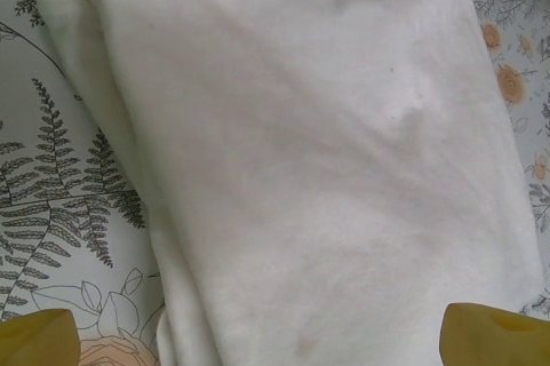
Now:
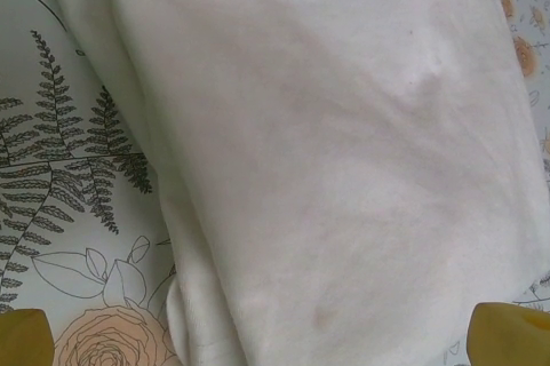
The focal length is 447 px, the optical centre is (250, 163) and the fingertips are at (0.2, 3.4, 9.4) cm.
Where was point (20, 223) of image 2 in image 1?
[20, 259]
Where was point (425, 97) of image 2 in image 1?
[407, 131]
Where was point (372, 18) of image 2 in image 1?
[354, 58]
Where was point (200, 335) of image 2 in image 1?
[188, 364]
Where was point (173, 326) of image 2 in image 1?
[162, 354]
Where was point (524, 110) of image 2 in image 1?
[507, 139]
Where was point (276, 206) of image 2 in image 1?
[259, 241]
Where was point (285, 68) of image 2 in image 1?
[269, 108]
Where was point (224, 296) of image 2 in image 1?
[210, 327]
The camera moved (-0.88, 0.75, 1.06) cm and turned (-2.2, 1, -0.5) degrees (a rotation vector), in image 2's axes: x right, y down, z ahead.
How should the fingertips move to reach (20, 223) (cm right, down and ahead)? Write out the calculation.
Match in image 1: (20, 259)
Lens distortion: small
With the camera's turn undone = (20, 259) rotated by (2.2, -1, 0.5) degrees = (11, 240)
Disparity in y = 240 − 223 = 17 px
Pixels from centre = 240 − 163 = 77 px
Depth = (focal length × move down − pixels from centre × move ahead) / disparity = (447 × 0.75 − 77 × 1.06) / 17 = (335.25 − 81.62) / 17 = 253.63 / 17 = 14.9 cm
Right of the camera = (x − centre x) × depth / focal length = (20 − 250) × 14.9 / 447 = -7.7 cm
Down from the camera = (y − centre y) × depth / focal length = (223 − 163) × 14.9 / 447 = 2.0 cm
Offset = (right, down, depth) − fingertips = (-7.7, 2.0, 14.9) − (0.2, 3.4, 9.4) = (-7.9, -1.4, 5.5) cm
Between the fingers? no
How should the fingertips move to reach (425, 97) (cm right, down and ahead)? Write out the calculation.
Match in image 1: (407, 131)
Lens distortion: small
With the camera's turn undone = (407, 131) rotated by (2.2, -1, 0.5) degrees = (399, 115)
Disparity in x = 399 − 425 = -26 px
Pixels from centre = 399 − 250 = 149 px
Depth = (focal length × move right − pixels from centre × move ahead) / disparity = (447 × (-0.88) − 149 × 1.06) / (-26) = (-393.36 − 157.94) / (-26) = -551.3 / (-26) = 21.2 cm
Right of the camera = (x − centre x) × depth / focal length = (425 − 250) × 21.2 / 447 = 8.3 cm
Down from the camera = (y − centre y) × depth / focal length = (97 − 163) × 21.2 / 447 = -3.1 cm
Offset = (right, down, depth) − fingertips = (8.3, -3.1, 21.2) − (0.2, 3.4, 9.4) = (8.1, -6.5, 11.8) cm
Between the fingers? no
